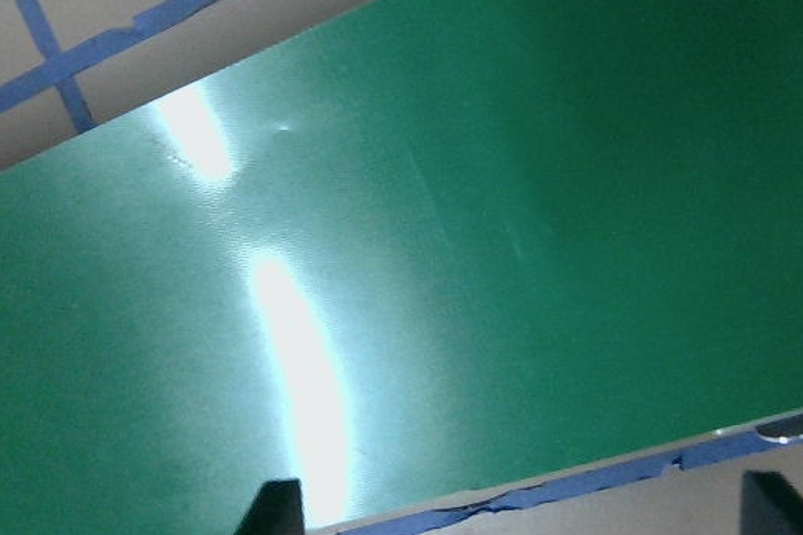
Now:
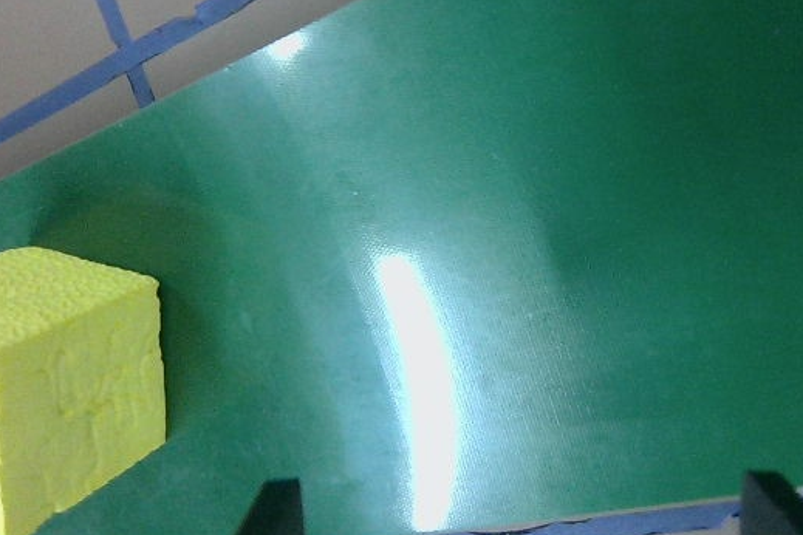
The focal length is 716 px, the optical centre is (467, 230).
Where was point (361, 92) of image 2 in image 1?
[344, 99]
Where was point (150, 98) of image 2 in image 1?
[83, 112]
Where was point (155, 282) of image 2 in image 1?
moved
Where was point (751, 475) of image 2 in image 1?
on the gripper
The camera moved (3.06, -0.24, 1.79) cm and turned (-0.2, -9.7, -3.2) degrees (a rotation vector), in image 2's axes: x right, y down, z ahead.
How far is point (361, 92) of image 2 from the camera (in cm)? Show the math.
Same point in image 1: (344, 99)
Lens distortion: small
With the camera's turn undone = (344, 99) rotated by (0.2, 9.7, 3.2) degrees = (474, 95)
Disparity in x = 474 - 361 = 113 px
Pixels from centre = 474 - 467 = 7 px
Depth = (focal length · move right - pixels from centre · move ahead) / disparity = (716 · 3.06 - 7 · 1.79) / 113 = (2190.96 - 12.53) / 113 = 2178.43 / 113 = 19.3 cm
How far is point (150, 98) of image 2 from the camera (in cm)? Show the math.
Same point in image 1: (83, 112)
Lens distortion: small
With the camera's turn undone = (83, 112) rotated by (0.2, 9.7, 3.2) degrees = (234, 101)
Disparity in x = 234 - 150 = 84 px
Pixels from centre = 234 - 467 = -233 px
Depth = (focal length · move right - pixels from centre · move ahead) / disparity = (716 · 3.06 - (-233) · 1.79) / 84 = (2190.96 - (-417.07)) / 84 = 2608.03 / 84 = 31.0 cm
